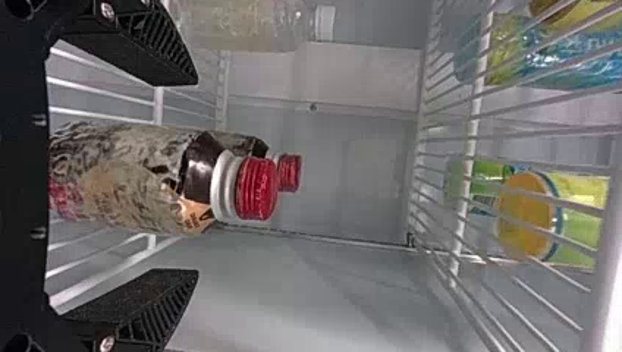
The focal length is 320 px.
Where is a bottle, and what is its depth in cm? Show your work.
Location: (151, 179)
Edges: (157, 232), (166, 128)
Size in the image = √((166 − 157)² + (232 − 128)²) = 104 px
Physical size ≈ 6.0 cm
Depth = focal length × physical size / size in the image = 320 × 6.0 / 104 = 18.5 cm
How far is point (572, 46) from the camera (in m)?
0.270
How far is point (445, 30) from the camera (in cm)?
38.1
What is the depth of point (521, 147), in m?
0.450
